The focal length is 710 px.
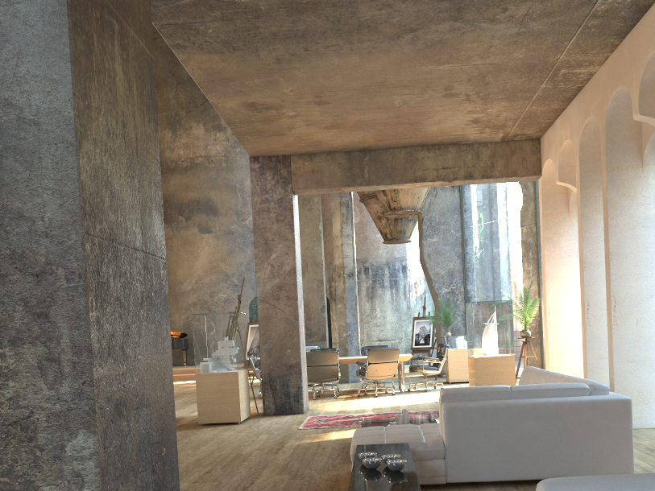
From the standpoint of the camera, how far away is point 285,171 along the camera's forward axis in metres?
10.8

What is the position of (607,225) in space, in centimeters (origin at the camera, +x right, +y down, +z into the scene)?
(297, -21, 758)

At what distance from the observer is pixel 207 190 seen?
24698mm

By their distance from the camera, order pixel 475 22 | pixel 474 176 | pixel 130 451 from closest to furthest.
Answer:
pixel 130 451, pixel 475 22, pixel 474 176

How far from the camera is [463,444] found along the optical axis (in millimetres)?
4953

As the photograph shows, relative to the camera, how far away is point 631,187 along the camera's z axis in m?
7.59

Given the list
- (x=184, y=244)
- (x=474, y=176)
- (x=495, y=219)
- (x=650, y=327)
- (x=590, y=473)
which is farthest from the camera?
(x=495, y=219)

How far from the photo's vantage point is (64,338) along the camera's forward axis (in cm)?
288

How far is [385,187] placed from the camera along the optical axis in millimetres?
10847

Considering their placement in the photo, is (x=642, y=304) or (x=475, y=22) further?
(x=642, y=304)

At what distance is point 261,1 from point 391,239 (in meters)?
14.0

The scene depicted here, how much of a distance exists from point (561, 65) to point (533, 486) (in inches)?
184

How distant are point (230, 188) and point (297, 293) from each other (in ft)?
48.5

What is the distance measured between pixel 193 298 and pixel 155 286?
20908 mm

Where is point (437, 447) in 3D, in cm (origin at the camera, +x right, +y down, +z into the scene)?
(79, 145, 496)

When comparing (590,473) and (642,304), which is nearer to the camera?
(590,473)

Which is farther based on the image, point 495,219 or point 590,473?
point 495,219

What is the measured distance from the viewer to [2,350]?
9.49ft

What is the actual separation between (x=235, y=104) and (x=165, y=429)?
541 centimetres

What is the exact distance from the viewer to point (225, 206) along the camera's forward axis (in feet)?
81.1

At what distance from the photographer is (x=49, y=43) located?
303 centimetres

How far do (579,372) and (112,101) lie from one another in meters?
8.60

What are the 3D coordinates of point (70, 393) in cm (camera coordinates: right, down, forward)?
(-105, 60, 285)
